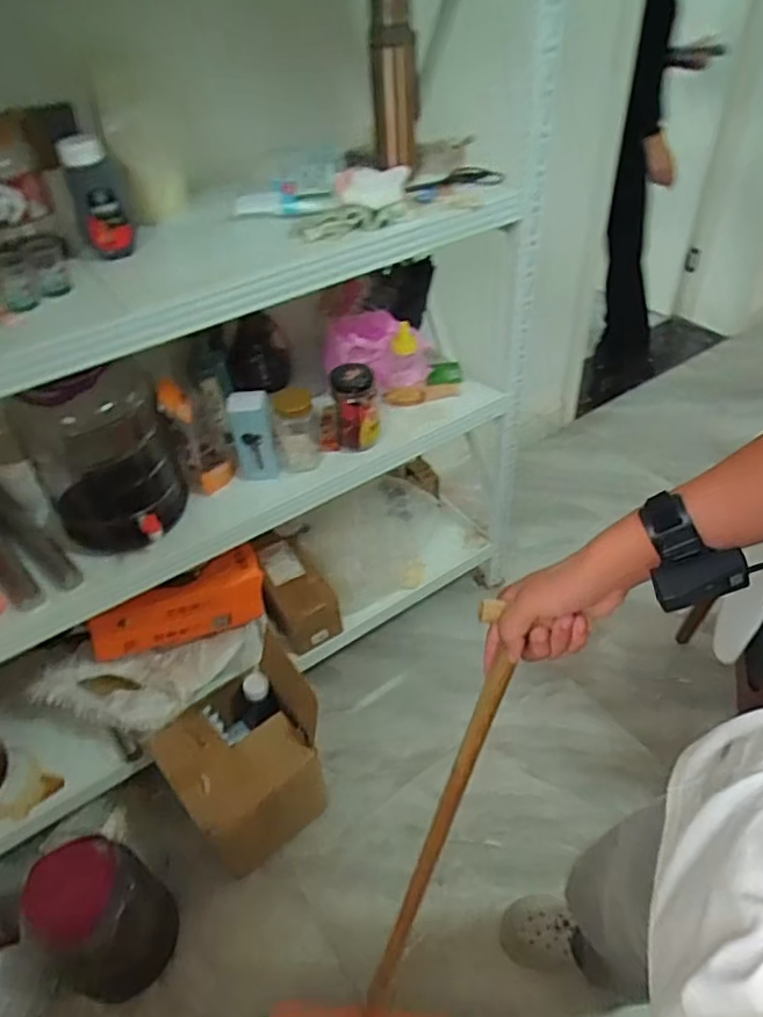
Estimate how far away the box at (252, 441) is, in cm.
118.7
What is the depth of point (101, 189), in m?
0.863
